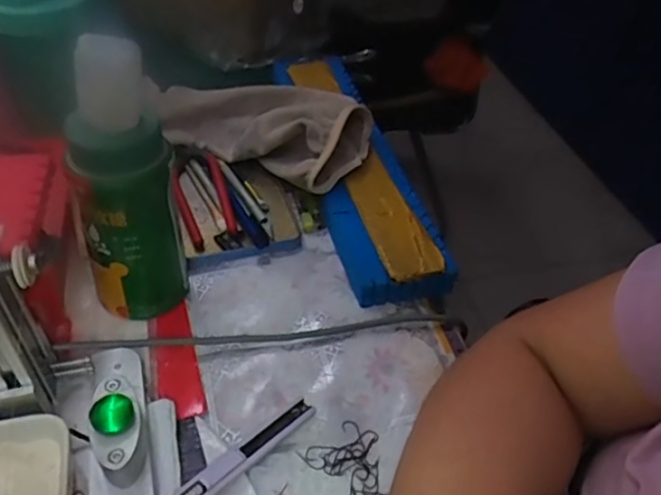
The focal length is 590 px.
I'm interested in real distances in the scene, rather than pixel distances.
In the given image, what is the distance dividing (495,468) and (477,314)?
0.985 metres

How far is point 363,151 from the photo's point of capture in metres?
0.500

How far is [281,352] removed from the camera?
0.417m

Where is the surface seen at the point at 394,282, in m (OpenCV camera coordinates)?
(0.048, 0.026, 0.435)

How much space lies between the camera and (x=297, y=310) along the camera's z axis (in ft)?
1.457

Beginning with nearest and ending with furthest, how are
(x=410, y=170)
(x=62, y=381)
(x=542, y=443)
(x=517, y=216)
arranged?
1. (x=542, y=443)
2. (x=62, y=381)
3. (x=410, y=170)
4. (x=517, y=216)

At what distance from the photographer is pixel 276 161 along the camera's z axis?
52.4 cm

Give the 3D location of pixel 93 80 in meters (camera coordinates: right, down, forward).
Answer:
(-0.131, -0.092, 0.323)

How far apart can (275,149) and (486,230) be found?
2.991 ft

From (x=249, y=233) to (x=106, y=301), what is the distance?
0.123 metres

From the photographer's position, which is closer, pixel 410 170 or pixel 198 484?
pixel 198 484

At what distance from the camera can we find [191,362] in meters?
0.411

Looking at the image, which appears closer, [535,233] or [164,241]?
[164,241]

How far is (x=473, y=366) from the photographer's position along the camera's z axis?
1.054ft

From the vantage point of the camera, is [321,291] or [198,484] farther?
[321,291]

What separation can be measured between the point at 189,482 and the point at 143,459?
0.105 feet

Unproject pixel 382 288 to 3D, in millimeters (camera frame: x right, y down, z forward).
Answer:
(38, 31, 437)

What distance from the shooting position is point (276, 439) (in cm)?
36.6

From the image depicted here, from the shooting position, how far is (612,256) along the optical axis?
53.89 inches

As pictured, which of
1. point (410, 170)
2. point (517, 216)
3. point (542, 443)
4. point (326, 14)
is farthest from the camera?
point (517, 216)

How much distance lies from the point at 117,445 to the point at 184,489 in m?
0.045

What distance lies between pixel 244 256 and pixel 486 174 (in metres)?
0.869

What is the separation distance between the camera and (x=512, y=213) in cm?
131.5
